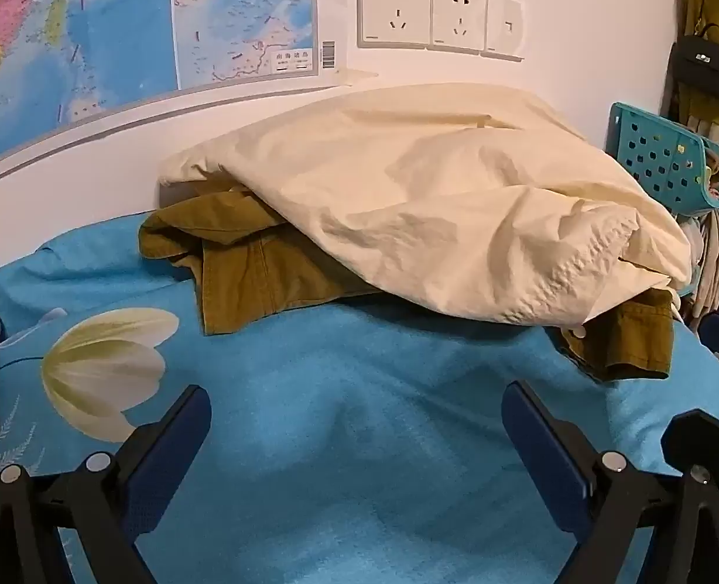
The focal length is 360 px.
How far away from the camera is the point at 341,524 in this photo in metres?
0.157

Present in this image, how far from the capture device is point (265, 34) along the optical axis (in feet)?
0.914

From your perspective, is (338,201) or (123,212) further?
(123,212)

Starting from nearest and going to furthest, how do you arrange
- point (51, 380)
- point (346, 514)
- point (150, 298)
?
point (346, 514), point (51, 380), point (150, 298)

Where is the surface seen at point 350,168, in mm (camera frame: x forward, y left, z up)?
(242, 6, 86)

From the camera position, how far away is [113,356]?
0.230m

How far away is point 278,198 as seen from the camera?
228 mm

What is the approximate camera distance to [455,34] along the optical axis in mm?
346

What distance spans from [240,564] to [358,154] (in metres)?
0.270

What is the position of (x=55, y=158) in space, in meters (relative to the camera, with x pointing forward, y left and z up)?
(0.250, 0.310, 0.134)

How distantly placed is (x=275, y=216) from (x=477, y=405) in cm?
18.3

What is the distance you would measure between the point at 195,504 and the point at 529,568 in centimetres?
18.1

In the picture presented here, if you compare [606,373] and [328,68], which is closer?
[606,373]

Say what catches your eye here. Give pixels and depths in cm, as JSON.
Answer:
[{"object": "blue bed sheet", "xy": [353, 467], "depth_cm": 18.2}, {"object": "olive garment", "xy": [259, 263], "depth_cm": 25.3}]

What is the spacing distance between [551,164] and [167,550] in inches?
14.16

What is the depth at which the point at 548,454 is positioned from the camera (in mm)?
76

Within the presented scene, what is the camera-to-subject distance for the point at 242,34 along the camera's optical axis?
0.269 meters

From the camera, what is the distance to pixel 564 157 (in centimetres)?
24.3
